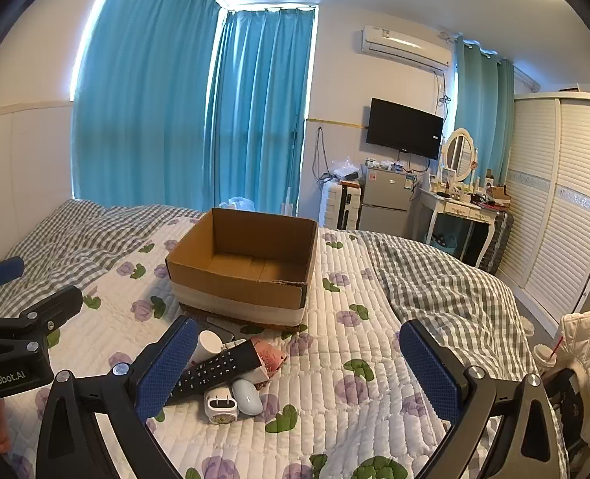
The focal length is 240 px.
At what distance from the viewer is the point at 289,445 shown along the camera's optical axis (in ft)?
0.662

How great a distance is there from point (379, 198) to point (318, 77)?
1.228 meters

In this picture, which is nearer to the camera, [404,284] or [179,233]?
[404,284]

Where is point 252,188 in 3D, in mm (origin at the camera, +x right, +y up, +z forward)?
(-420, 499, 2320)

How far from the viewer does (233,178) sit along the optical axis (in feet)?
7.494

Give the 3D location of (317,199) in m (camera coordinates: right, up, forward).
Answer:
(0.212, 0.377, 2.240)

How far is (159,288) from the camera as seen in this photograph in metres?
0.393

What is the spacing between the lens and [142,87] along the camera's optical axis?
3.339ft

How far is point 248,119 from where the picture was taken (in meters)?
2.078

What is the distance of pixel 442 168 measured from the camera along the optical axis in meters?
1.860

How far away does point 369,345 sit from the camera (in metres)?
0.312

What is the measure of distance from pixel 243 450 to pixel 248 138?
232.0 cm

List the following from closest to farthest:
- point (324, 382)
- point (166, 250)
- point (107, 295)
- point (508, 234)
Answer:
point (324, 382), point (107, 295), point (166, 250), point (508, 234)

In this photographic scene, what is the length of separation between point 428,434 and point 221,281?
304mm

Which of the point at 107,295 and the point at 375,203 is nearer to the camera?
the point at 107,295

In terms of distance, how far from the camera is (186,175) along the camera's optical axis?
1.815 metres

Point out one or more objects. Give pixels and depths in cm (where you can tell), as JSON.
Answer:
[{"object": "straw", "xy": [558, 344]}, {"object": "white plug charger", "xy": [220, 405], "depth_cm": 21.8}, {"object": "pink packet", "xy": [271, 358], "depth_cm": 32.1}, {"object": "pale blue oval case", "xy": [248, 396], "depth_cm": 24.1}, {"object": "black remote", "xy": [217, 372], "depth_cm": 24.5}]

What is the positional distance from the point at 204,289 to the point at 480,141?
2603mm
